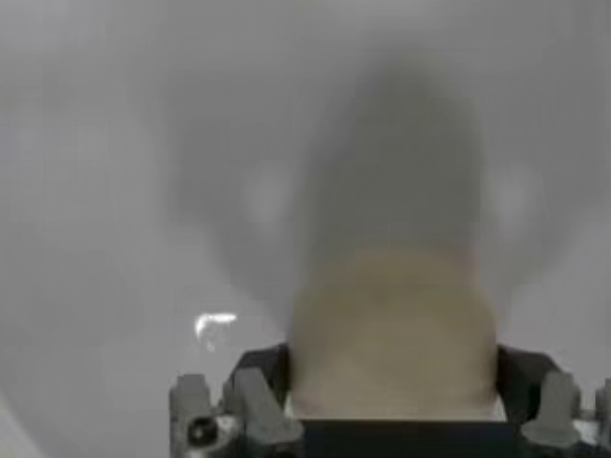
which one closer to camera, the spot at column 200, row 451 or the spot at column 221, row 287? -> The spot at column 200, row 451.
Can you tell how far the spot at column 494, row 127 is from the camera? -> 24.7 centimetres.
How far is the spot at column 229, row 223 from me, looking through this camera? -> 25.3 centimetres.
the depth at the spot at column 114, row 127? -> 24.9 centimetres.
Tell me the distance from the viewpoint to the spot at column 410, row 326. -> 21.2 centimetres.
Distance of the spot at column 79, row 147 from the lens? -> 24.9 centimetres.
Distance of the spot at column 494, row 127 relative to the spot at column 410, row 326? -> 9.0 centimetres.
